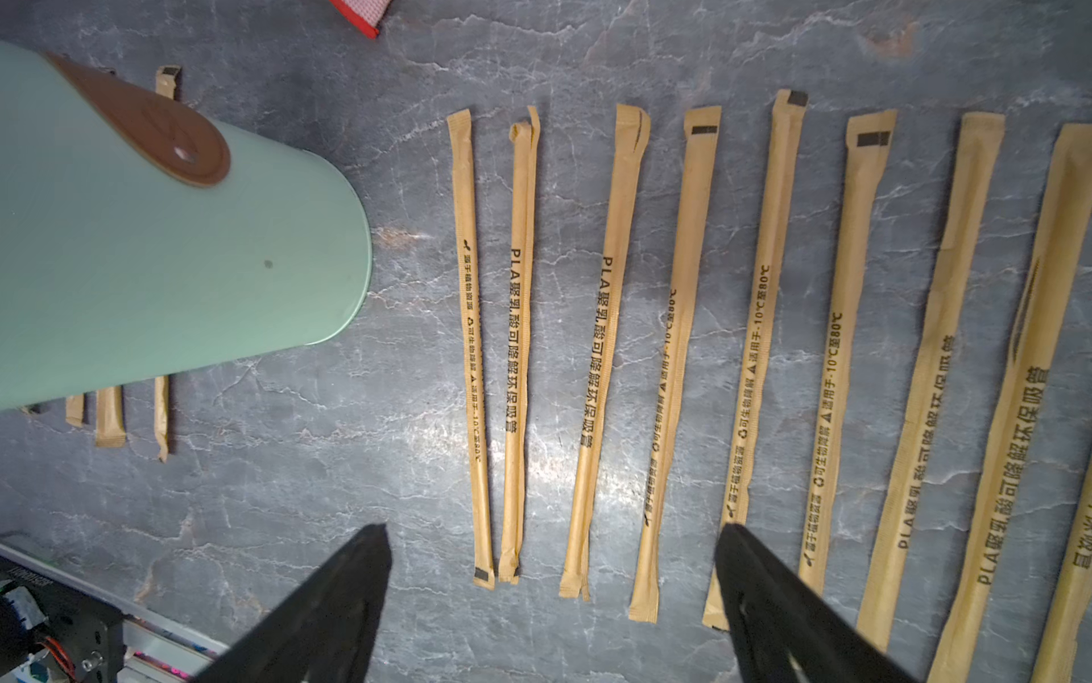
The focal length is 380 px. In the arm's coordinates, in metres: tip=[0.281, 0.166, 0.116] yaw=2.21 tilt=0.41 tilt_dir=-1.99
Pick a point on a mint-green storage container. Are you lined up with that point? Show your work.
Mint-green storage container: at (147, 249)
Going straight down, the gripper lands at: (592, 419)
Offset right in the picture: about -0.127 m
Offset up in the picture: about 0.071 m
Picture right, in the arm's axes = (cos(yaw), sin(yaw)) = (cos(2.21), sin(2.21)) = (-0.597, 0.803)
Picture up, in the arm's axes = (-sin(yaw), cos(yaw)) = (-0.803, -0.597)
Move = offset right * picture right + offset up * picture up = -0.127 * (-0.597, 0.803) + 0.071 * (-0.803, -0.597) = (0.019, -0.144) m
New position = tip + move = (0.281, 0.166) + (0.019, -0.144) = (0.300, 0.022) m
Length of the move = sqrt(0.019^2 + (-0.144)^2) = 0.145 m
Lined up (within 0.02 m)? 0.145 >= 0.02, so no
